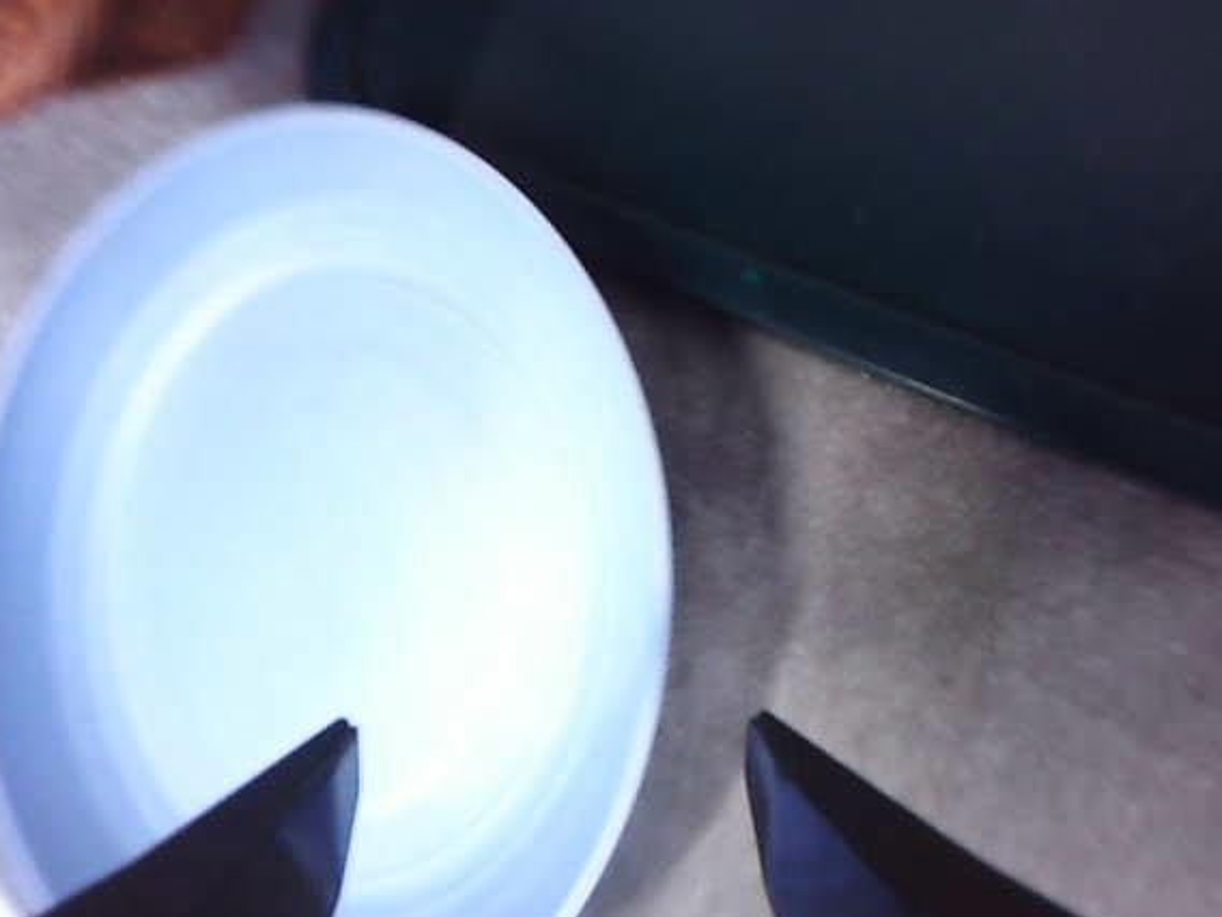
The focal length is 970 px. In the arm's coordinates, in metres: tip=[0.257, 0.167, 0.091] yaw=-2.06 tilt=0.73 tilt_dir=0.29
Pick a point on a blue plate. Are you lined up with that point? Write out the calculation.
Blue plate: at (106, 323)
Going straight down, the gripper lands at: (738, 714)
Error right in the picture ≈ -0.148 m
Error up in the picture ≈ 0.087 m
Picture right, in the arm's axes = (cos(yaw), sin(yaw)) = (cos(-2.06), sin(-2.06)) = (-0.470, -0.883)
Picture up, in the arm's axes = (-sin(yaw), cos(yaw)) = (0.883, -0.470)
Move = error right · picture right + error up · picture up = -0.148 · (-0.470, -0.883) + 0.087 · (0.883, -0.470) = (0.146, 0.090) m
Target = tip + move = (0.257, 0.167) + (0.146, 0.090) = (0.403, 0.257) m
Distance to move = √(0.146² + 0.090²) = 0.172 m
Lined up (within 0.02 m)? 0.172 ≥ 0.02, so no
